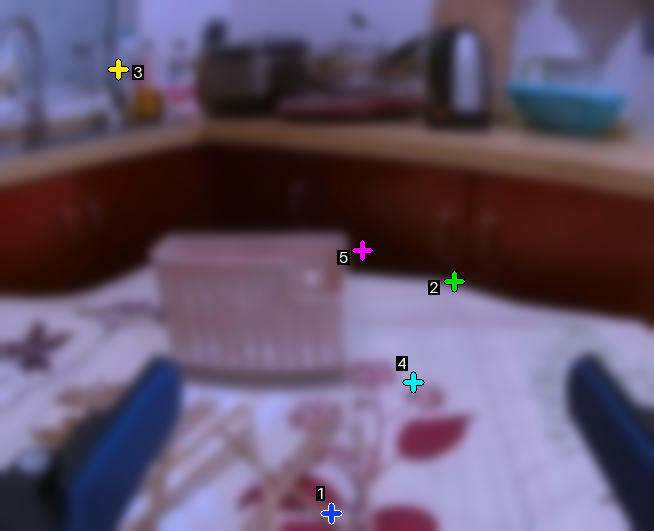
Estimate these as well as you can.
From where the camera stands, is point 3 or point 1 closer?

point 1

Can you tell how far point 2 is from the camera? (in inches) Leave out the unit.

33.4

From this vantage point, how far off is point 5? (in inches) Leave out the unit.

37.9

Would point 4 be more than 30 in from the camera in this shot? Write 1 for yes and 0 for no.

0

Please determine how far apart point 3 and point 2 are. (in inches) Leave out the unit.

49.8

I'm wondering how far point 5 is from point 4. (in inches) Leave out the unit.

20.2

